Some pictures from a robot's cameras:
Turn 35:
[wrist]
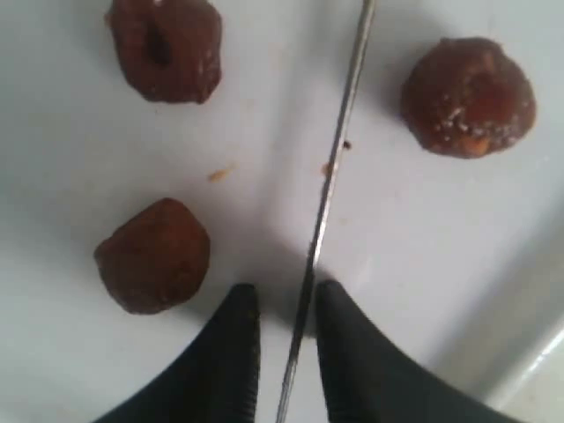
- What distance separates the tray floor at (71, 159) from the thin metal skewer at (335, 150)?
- 6.4 centimetres.
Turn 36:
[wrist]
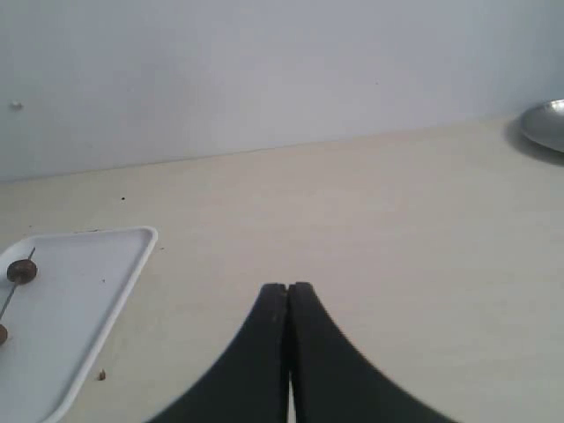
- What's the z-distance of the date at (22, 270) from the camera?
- 46.2 centimetres.
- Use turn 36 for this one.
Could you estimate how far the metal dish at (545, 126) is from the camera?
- 60.5 centimetres.
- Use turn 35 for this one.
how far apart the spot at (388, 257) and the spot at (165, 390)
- 6.4 centimetres.
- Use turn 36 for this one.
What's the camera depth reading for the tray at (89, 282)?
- 45.5 centimetres.
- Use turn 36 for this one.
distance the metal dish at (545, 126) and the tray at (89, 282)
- 61.3 centimetres.
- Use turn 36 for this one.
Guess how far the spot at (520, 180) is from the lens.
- 50.6 centimetres.
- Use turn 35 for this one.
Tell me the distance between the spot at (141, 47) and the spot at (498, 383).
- 11.8 centimetres.
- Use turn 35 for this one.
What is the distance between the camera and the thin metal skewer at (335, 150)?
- 10.4 centimetres.
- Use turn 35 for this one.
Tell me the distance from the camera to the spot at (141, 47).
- 8.1 centimetres.
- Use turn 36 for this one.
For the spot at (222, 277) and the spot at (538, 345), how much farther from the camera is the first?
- 11.6 centimetres.
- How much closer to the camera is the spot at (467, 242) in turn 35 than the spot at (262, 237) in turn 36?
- 37.2 centimetres.
